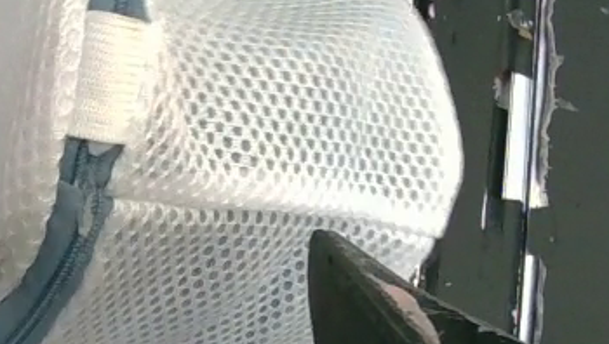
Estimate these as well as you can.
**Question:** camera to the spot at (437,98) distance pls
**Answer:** Approximately 23.0 cm.

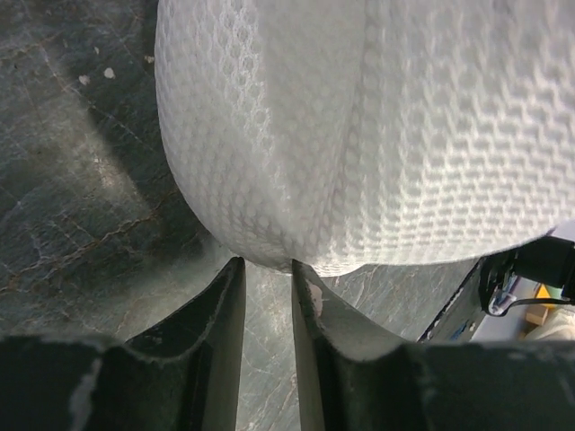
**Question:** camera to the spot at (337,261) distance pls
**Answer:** Approximately 13.3 cm.

